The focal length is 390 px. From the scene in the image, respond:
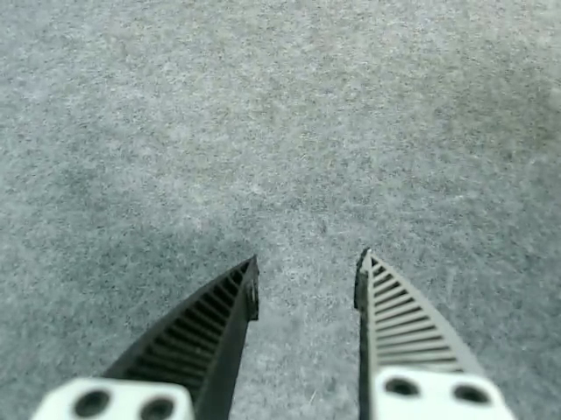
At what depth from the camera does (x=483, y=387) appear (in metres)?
0.074

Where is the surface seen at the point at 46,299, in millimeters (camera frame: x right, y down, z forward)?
(-114, 45, 195)

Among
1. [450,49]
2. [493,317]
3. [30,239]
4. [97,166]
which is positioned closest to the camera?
[493,317]

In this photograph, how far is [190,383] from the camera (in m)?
0.083

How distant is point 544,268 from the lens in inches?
7.74

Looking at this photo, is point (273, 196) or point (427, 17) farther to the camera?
point (427, 17)

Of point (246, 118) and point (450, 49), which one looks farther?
point (450, 49)

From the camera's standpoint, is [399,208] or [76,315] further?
[399,208]

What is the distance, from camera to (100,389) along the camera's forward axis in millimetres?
75

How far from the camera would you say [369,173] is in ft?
0.742

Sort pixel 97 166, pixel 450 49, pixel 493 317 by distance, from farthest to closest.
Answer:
pixel 450 49, pixel 97 166, pixel 493 317

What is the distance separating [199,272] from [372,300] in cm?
11.8

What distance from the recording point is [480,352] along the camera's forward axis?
0.179m

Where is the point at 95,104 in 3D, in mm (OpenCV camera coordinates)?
(-119, -68, 257)

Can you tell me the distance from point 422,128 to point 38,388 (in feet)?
0.792

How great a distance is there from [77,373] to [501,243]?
213 millimetres

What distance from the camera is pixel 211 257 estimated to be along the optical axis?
0.668ft

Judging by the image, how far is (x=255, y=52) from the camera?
27.8 centimetres

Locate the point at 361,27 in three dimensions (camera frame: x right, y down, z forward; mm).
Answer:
(59, -132, 289)

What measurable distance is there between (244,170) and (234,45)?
10.9 cm

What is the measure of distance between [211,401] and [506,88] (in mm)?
261

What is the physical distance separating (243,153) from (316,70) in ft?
0.274

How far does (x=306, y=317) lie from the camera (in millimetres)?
187
